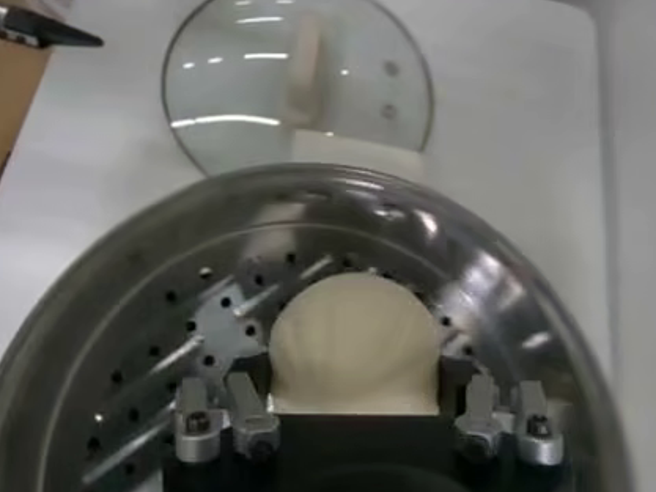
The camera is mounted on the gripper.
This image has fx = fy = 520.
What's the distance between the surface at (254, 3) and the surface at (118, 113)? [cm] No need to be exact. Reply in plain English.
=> Roughly 20 cm in a straight line.
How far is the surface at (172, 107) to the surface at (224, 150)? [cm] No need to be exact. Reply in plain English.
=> Approximately 7 cm.
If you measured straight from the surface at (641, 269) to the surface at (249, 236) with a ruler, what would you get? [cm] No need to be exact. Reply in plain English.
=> approx 39 cm
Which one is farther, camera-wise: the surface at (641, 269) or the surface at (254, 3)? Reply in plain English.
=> The surface at (254, 3), by depth.
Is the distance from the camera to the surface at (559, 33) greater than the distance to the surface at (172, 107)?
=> Yes
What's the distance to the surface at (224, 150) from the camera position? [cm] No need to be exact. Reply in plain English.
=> Roughly 51 cm.
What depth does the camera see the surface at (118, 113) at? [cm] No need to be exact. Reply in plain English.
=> It's about 51 cm away.
